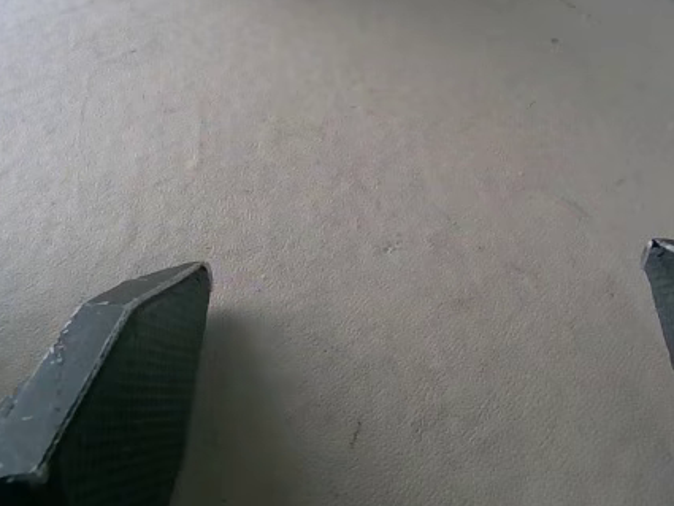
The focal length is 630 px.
- I'd like to know which is nearer the camera: point x=487, y=187 or point x=584, y=394. Return JSON.
- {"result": "point x=584, y=394"}
- Which one is deeper in the image, point x=585, y=200 or point x=522, y=35? Return JSON.
- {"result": "point x=522, y=35"}
- Straight-line distance, point x=487, y=187 to point x=611, y=405? Answer in mm. Return JSON.
- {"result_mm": 51}
